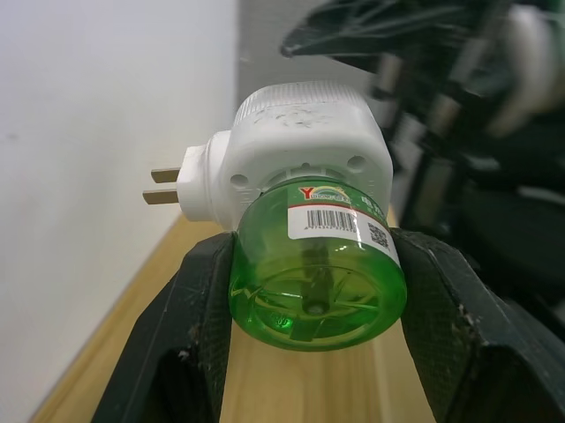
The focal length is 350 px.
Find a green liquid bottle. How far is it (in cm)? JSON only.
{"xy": [316, 284], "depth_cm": 7.7}
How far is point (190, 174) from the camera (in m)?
0.115
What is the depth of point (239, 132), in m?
0.102
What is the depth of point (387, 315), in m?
0.083
